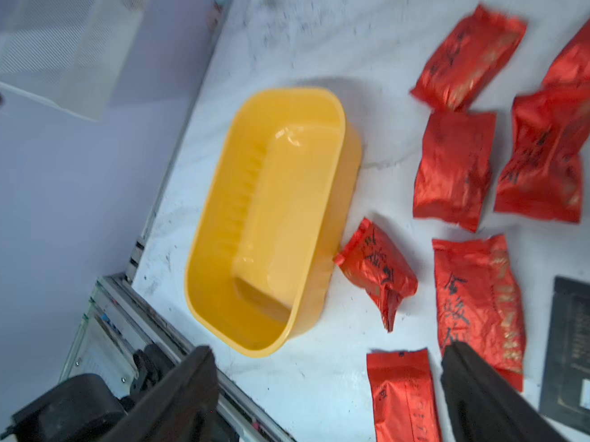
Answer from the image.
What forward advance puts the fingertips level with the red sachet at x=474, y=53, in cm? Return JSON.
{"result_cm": 22.8}
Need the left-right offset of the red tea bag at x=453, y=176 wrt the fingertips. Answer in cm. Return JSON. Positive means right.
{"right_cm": 10.3}
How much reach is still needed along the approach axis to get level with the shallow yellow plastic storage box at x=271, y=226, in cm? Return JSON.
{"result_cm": 25.1}
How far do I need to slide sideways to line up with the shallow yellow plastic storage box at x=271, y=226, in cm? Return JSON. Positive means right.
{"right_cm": -7.1}
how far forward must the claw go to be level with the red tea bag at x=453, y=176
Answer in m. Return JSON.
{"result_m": 0.166}
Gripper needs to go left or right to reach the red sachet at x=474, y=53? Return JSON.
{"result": "right"}
